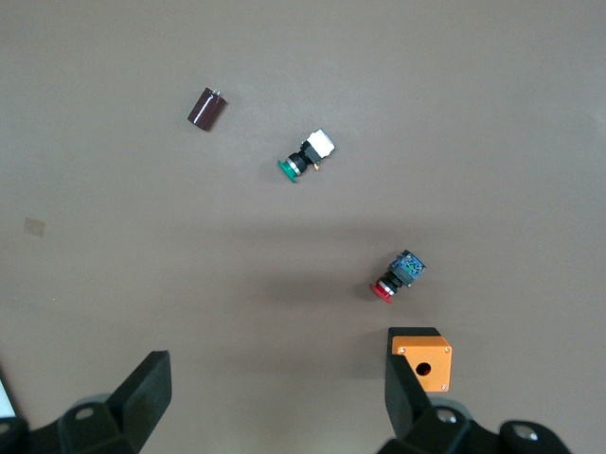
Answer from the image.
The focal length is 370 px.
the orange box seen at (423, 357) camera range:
51.6 cm
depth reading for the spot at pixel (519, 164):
52.9 cm
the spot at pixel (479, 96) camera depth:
51.3 cm
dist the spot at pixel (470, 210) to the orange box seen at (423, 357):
22.5 cm
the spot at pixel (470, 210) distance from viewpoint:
54.2 cm
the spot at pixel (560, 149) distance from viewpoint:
52.5 cm
